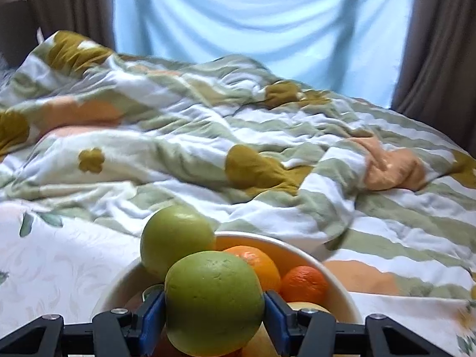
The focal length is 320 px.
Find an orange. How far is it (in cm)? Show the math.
Position in the image: (267, 264)
Edges: (238, 245), (279, 287)
Size in pixels = √((279 - 238)² + (287 - 245)²) = 59 px
Real size ≈ 4.4 cm
Depth = focal length · real size / size in pixels = 320 · 4.4 / 59 = 23.9 cm
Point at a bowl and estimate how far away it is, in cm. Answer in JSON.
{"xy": [126, 289], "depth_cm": 22.8}
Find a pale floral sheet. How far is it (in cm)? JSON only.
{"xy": [30, 264], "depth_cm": 27.1}
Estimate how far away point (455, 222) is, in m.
0.566
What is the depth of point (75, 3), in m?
1.039
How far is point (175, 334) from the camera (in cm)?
12.5
